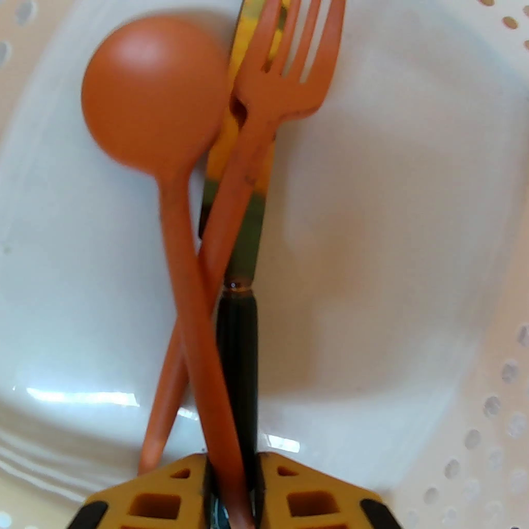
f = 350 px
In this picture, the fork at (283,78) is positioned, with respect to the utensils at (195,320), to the right.
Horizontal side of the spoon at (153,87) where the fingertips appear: right
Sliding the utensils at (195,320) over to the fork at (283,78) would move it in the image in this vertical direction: up.
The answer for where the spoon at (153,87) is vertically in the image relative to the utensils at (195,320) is up.
